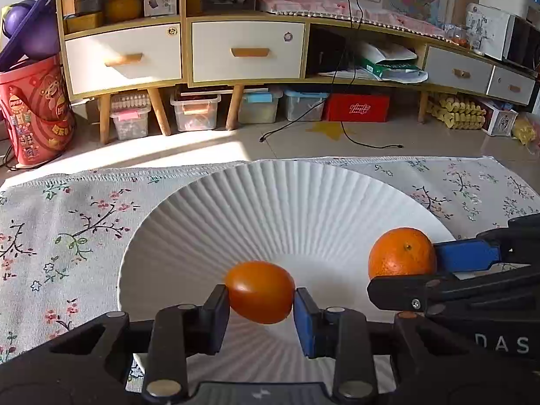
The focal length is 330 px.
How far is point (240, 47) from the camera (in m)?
0.890
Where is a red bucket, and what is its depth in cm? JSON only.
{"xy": [37, 113], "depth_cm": 82.0}
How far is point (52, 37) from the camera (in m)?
0.721
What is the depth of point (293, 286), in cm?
15.2
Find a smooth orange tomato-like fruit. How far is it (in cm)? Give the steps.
Location: (261, 292)
Edge pixels: (253, 322), (264, 261)
Span in pixels = √((264 - 253)² + (322 - 261)²) = 62 px
True span ≈ 2.9 cm
Depth = focal length × true span / span in pixels = 330 × 2.9 / 62 = 15.4 cm
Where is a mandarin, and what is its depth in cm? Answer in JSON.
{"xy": [401, 252], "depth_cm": 15.7}
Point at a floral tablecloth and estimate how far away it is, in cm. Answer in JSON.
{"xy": [44, 235], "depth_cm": 21.9}
